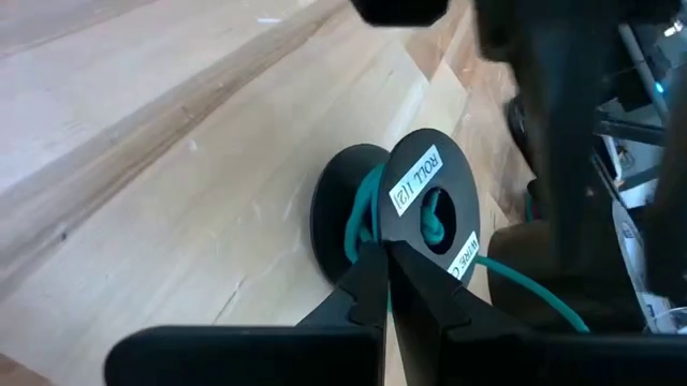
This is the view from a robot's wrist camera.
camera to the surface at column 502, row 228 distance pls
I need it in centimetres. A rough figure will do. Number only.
25
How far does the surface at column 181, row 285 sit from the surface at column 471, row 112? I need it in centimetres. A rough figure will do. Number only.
27
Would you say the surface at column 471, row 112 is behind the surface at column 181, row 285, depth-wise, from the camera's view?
Yep.
